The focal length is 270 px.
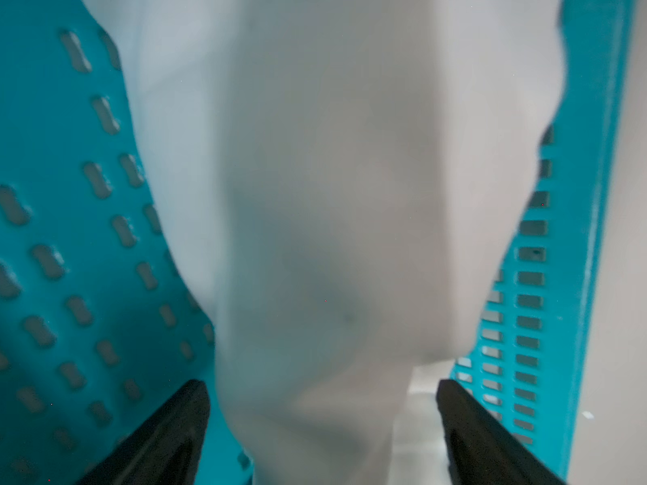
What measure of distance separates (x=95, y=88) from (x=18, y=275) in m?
0.049

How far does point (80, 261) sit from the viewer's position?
0.253 feet

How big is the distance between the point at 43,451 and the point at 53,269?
1.90 inches

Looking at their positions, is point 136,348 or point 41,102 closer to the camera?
point 41,102

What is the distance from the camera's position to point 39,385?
7.5cm

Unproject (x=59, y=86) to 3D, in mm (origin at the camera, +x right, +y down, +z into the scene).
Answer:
(-67, -37, 69)

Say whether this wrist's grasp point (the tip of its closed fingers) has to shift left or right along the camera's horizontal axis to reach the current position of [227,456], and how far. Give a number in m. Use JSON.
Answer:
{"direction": "left", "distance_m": 0.042}

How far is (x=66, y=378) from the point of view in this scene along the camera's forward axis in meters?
0.079

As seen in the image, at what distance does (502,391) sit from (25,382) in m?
0.201

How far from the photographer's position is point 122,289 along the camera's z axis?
85 mm

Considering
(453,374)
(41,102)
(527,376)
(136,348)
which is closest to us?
(41,102)

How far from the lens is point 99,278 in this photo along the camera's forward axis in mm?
81

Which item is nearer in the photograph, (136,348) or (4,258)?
(4,258)

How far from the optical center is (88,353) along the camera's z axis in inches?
3.20

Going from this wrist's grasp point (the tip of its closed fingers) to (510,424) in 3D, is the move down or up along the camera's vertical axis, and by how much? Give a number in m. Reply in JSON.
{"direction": "down", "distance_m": 0.050}

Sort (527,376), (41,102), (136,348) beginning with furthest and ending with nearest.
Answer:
(527,376) > (136,348) > (41,102)

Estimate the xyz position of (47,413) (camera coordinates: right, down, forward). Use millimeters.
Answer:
(-77, 44, 77)

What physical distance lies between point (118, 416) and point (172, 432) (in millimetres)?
31

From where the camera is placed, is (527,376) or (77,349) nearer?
(77,349)

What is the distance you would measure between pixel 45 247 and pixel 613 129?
6.81 inches

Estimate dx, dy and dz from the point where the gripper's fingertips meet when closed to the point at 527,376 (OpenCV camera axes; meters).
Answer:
(0.106, 0.018, 0.047)

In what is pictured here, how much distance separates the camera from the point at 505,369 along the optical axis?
0.485 feet

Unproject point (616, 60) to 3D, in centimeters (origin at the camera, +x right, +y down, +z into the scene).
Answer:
(8.8, -5.1, 8.0)

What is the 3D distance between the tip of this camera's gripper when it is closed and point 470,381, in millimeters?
113

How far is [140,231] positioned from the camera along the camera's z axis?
0.086 meters

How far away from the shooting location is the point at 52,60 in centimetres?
6.7
